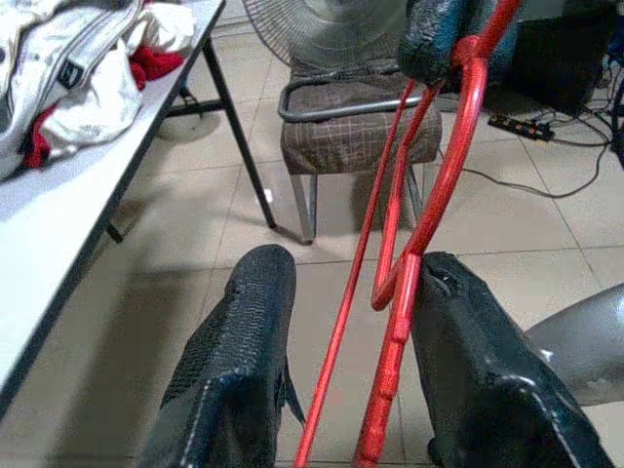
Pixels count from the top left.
Tell me which of the spot at <187, 367> and the spot at <302, 173> is more distant from the lens. the spot at <302, 173>
Would you say the spot at <595, 342> is behind the spot at <317, 53>, depth-wise, from the camera's view? Return a boolean. false
Quick one: depth of the chair located at <351, 126>? Answer in inches. 38.6 inches
For this image, determine the depth of the spot at <597, 267>. Answer in inches. 43.2 inches
